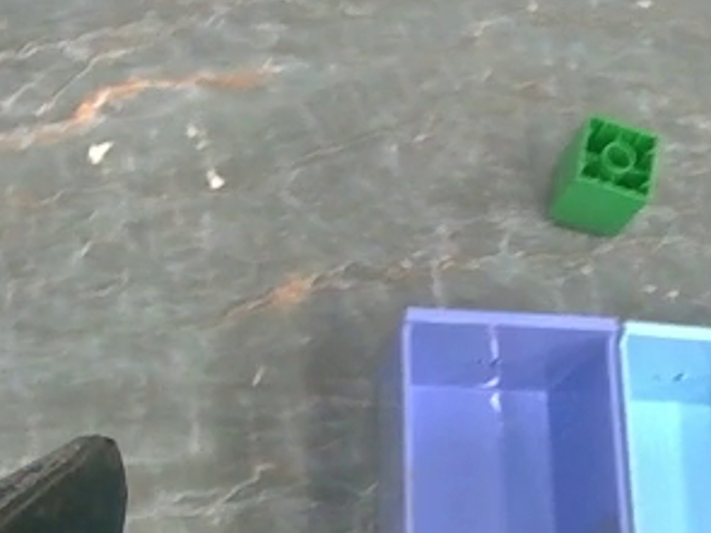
Which would the camera see as farther away: the surface at <218, 13> or the surface at <218, 413>?
the surface at <218, 13>
Give an estimate of the distance between the surface at <20, 56> and the surface at <266, 343>.
15.9 cm
is the camera less than 70 cm away from the surface at <20, 56>
(Y/N)
Y
